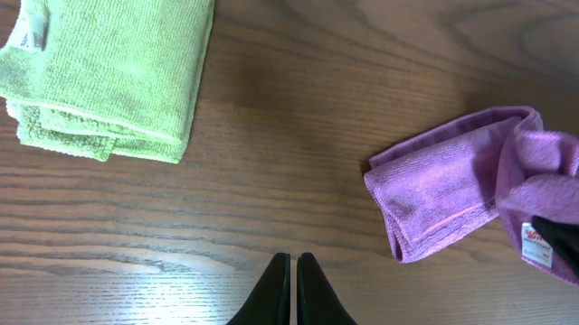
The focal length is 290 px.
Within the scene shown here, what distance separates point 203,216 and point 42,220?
11.8cm

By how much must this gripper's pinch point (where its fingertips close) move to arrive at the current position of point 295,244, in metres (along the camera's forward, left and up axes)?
(0.170, -0.004, -0.039)

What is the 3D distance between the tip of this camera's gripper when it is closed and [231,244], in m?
0.17

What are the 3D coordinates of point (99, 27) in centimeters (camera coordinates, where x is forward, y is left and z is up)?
(19.7, 13.1, 9.2)

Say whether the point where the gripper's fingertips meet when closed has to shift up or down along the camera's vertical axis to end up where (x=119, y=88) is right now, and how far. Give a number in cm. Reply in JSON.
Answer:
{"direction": "up", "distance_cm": 8.5}

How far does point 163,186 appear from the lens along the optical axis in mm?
242

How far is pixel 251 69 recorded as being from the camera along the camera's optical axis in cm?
25.8

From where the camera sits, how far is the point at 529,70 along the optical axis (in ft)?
1.07

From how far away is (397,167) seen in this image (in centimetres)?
25.6

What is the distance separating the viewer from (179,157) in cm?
23.1

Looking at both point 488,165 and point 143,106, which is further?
point 488,165

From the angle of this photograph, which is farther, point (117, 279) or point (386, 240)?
point (386, 240)

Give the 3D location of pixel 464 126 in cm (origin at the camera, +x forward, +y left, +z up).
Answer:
(29.9, -17.6, 3.8)

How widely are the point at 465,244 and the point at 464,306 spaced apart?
0.07 m

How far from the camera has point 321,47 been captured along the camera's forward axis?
27.2 cm

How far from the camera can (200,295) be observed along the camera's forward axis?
9.73 inches

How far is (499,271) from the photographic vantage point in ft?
1.03

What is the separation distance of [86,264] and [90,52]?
0.524 feet

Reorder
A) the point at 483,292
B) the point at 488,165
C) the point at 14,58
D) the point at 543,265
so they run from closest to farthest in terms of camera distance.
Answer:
the point at 14,58 < the point at 543,265 < the point at 488,165 < the point at 483,292

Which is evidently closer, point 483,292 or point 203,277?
point 203,277

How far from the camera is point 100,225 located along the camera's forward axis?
0.23 m

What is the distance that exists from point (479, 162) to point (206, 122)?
24.1 cm

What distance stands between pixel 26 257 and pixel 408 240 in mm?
306

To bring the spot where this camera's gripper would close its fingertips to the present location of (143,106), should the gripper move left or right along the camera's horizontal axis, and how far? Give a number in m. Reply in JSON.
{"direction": "left", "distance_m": 0.103}

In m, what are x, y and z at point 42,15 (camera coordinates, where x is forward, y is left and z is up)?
(0.190, 0.163, 0.097)

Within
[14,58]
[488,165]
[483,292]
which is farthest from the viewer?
[483,292]

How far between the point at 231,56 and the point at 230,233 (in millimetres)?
154
